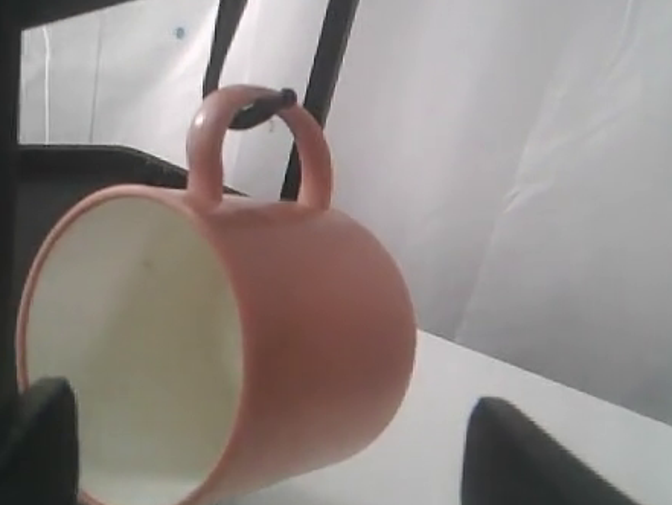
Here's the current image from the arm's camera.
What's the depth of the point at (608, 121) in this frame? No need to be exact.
60 centimeters
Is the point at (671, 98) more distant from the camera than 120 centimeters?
No
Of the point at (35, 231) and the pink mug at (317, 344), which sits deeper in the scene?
The point at (35, 231)
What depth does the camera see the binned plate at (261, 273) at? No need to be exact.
Not in frame
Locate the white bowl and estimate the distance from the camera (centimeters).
No white bowl visible
